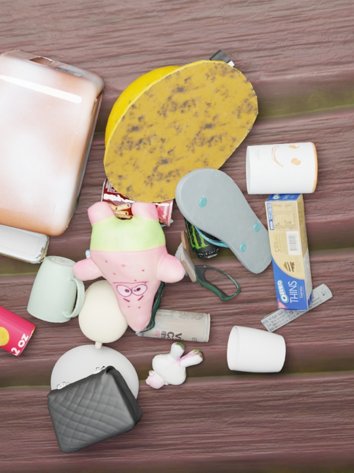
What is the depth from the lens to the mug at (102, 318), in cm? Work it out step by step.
Edges: (90, 284), (114, 341)
Physical size across the line of sight ~ 11.3 cm
Apparent size = sqrt((114 - 90)**2 + (341 - 284)**2) = 62 px
Focal length ~ 600 px
Depth = focal length * physical size / apparent size = 600 * 11.3 / 62 = 109.4 cm
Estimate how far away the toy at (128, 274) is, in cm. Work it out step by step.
Edges: (94, 203), (178, 282)
Physical size across the line of sight ~ 19.3 cm
Apparent size = sqrt((178 - 94)**2 + (282 - 203)**2) = 115 px
Depth = focal length * physical size / apparent size = 600 * 19.3 / 115 = 100.7 cm
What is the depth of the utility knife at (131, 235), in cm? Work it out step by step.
Edges: (91, 233), (164, 234)
Physical size across the line of sight ~ 13.3 cm
Apparent size = sqrt((164 - 91)**2 + (234 - 233)**2) = 73 px
Depth = focal length * physical size / apparent size = 600 * 13.3 / 73 = 109.3 cm
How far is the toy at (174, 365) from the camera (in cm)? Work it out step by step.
Edges: (183, 344), (147, 384)
Physical size across the line of sight ~ 10.4 cm
Apparent size = sqrt((183 - 147)**2 + (384 - 344)**2) = 54 px
Depth = focal length * physical size / apparent size = 600 * 10.4 / 54 = 115.6 cm
